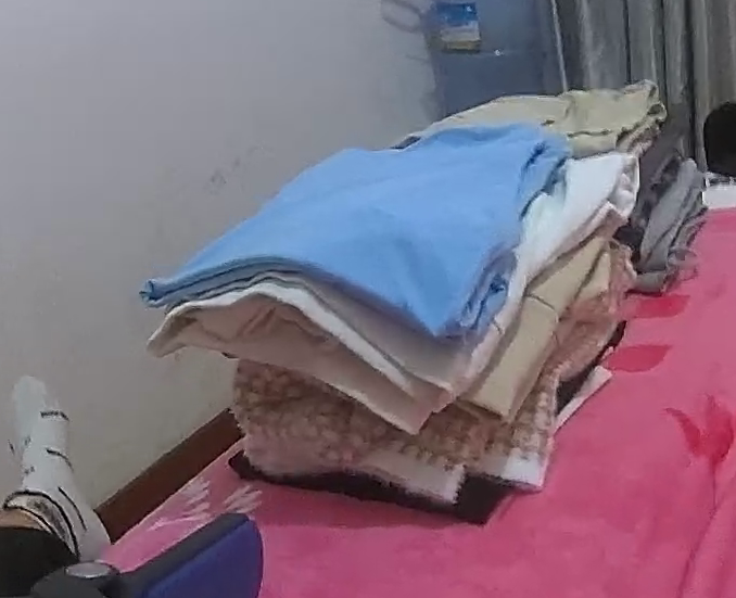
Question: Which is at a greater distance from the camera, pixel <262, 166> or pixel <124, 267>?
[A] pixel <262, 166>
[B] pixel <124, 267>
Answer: [A] pixel <262, 166>

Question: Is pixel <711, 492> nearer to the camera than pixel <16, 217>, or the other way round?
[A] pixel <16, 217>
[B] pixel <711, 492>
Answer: [B] pixel <711, 492>

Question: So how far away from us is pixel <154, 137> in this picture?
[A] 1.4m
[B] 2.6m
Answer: [A] 1.4m

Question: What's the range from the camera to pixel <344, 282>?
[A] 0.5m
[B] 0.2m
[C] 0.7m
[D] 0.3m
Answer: [A] 0.5m

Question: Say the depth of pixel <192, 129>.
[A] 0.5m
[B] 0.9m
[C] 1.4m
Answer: [C] 1.4m

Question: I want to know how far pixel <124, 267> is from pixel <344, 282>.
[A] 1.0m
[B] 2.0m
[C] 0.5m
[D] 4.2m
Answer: [A] 1.0m

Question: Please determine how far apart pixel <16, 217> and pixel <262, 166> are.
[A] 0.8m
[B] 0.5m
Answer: [B] 0.5m

